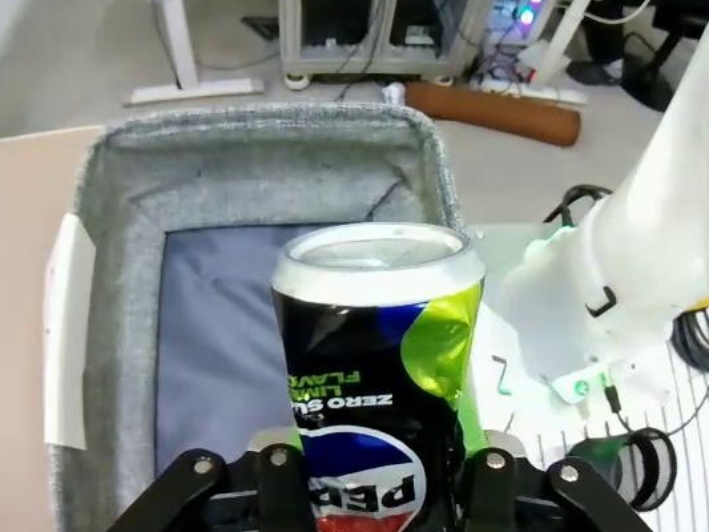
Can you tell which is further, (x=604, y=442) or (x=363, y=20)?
(x=363, y=20)

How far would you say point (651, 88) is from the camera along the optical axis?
1.60 m

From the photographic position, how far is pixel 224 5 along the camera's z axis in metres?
1.74

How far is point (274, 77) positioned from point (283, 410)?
58.70 inches

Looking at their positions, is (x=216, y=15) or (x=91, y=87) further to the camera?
(x=216, y=15)

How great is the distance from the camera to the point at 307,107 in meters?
0.29

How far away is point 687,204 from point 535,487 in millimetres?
238

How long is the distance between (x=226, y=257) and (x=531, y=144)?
55.78 inches

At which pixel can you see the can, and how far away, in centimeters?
(375, 362), 9.8 centimeters

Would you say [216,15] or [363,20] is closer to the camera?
[363,20]

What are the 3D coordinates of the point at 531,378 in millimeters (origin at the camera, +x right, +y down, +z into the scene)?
(187, 117, 476)

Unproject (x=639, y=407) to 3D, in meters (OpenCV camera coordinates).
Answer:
(0.333, 0.162, 0.479)

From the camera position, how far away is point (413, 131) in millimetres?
304

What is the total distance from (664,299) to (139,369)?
0.38 m

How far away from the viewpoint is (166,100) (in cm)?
151.1

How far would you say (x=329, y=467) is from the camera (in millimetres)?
108

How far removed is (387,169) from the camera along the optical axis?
13.48 inches

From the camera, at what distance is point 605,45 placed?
5.273ft
